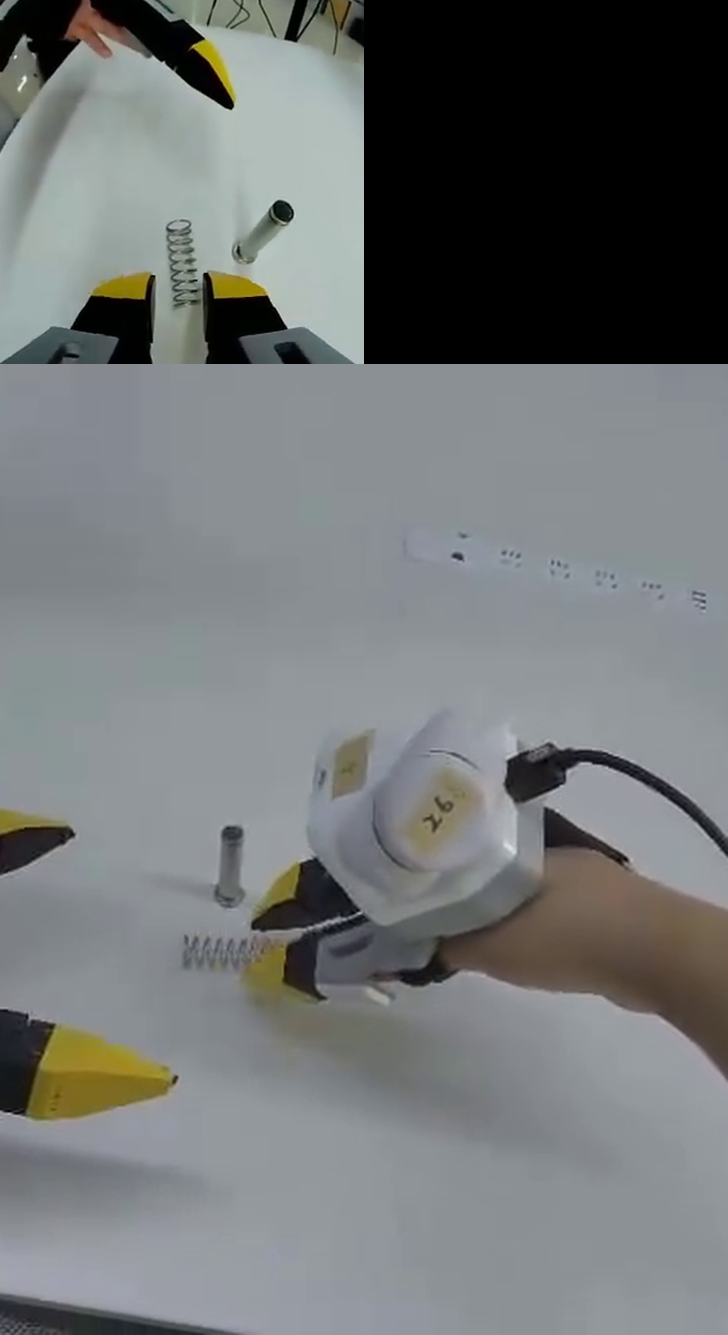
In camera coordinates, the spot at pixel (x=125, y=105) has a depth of 0.219 meters.
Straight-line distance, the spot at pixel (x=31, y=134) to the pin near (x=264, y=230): 0.204 meters.
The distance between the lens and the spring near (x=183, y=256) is 0.141 meters.
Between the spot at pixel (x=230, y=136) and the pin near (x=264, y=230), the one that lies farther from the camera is the spot at pixel (x=230, y=136).
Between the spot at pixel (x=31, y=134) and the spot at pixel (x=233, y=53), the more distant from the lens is the spot at pixel (x=233, y=53).
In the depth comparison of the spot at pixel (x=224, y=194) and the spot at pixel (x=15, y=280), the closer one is the spot at pixel (x=15, y=280).
